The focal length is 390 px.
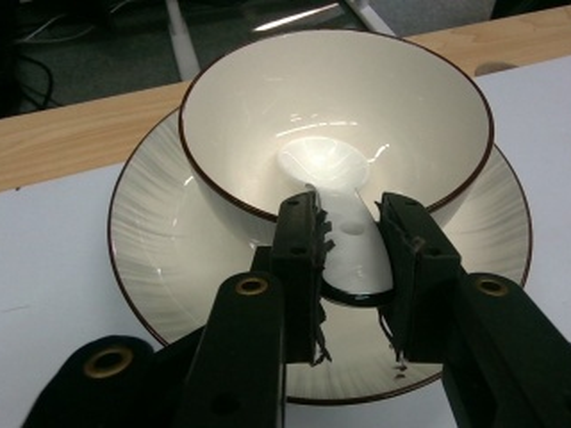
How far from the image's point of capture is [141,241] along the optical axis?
16.8cm

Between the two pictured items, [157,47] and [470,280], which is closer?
[470,280]

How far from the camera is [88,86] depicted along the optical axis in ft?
4.466

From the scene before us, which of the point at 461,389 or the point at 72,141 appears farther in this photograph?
the point at 72,141

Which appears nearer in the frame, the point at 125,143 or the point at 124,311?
the point at 124,311

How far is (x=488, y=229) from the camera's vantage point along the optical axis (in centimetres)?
16.7

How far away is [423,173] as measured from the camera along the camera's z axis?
6.52 inches

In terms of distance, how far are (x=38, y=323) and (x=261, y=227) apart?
0.128 meters

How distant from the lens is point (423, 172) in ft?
0.544

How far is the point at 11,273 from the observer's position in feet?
0.618

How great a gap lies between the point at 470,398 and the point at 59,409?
0.214ft

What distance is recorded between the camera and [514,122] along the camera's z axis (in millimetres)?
239

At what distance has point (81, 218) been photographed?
8.13 inches

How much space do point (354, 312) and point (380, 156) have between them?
0.246ft

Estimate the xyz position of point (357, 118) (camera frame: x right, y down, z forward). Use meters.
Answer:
(0.035, -0.046, 0.187)

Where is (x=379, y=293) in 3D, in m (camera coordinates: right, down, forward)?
(0.022, 0.018, 0.088)

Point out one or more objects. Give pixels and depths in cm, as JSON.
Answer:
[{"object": "white ceramic spoon", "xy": [327, 164], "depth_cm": 17.6}, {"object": "ribbed cream plate", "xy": [157, 241], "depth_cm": 17.4}, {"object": "cream bowl", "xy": [336, 81], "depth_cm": 18.2}]

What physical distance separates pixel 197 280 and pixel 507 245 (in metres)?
0.133
